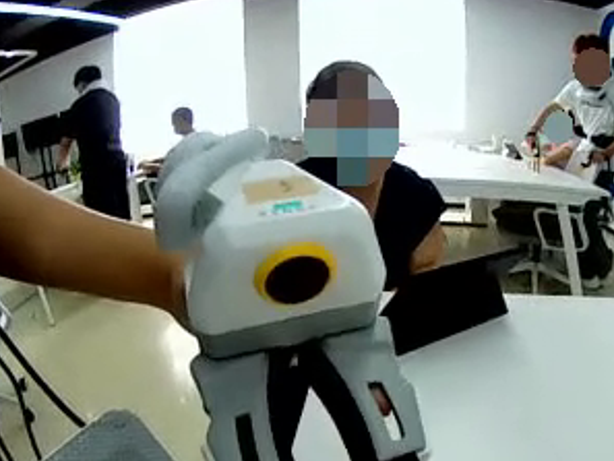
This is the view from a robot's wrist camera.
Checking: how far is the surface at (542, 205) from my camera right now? about 2076 mm
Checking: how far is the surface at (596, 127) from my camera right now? about 2058 mm
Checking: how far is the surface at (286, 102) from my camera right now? about 4587 mm
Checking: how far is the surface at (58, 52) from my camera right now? about 4978 mm
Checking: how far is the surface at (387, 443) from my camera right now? about 145 mm
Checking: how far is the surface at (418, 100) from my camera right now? about 4289 mm
